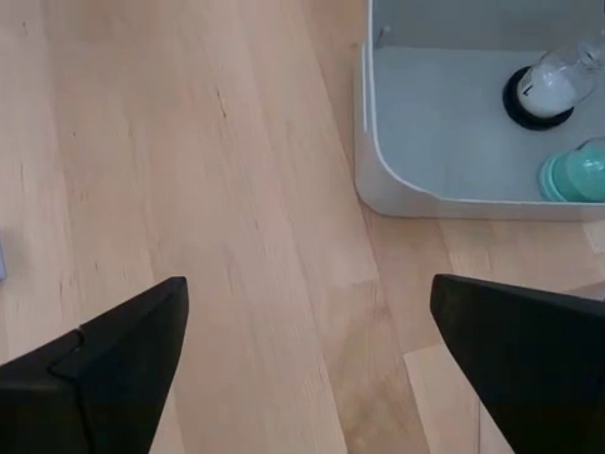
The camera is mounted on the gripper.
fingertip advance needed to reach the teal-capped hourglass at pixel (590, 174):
14.3 cm
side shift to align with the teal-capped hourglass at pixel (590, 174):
right 17.6 cm
